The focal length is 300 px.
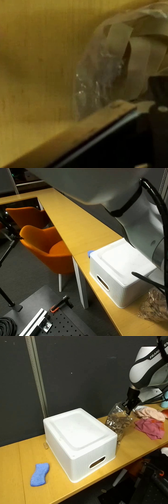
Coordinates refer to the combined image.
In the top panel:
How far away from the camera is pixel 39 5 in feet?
1.12

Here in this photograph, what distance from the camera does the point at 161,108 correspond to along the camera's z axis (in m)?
0.13

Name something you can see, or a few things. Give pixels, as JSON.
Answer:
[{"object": "clear plastic bag", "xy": [96, 71]}]

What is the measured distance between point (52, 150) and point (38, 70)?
0.973ft

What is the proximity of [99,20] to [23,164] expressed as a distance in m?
0.27

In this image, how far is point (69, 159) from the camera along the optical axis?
0.306 feet

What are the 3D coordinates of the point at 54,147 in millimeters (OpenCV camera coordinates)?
(-9, 20, 96)

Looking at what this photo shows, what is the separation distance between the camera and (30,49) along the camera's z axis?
1.219ft

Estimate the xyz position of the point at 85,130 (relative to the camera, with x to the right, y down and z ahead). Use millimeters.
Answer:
(1, 16, 106)

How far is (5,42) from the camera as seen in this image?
371mm

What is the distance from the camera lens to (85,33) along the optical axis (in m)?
0.35

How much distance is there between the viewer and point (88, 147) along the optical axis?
0.325ft

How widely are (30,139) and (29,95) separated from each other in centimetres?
7.6

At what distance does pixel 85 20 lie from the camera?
1.126 ft

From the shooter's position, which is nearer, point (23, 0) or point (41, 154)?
point (41, 154)

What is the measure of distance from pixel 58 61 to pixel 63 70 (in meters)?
0.01

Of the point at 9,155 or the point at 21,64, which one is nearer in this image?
the point at 21,64

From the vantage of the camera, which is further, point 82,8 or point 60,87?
point 60,87
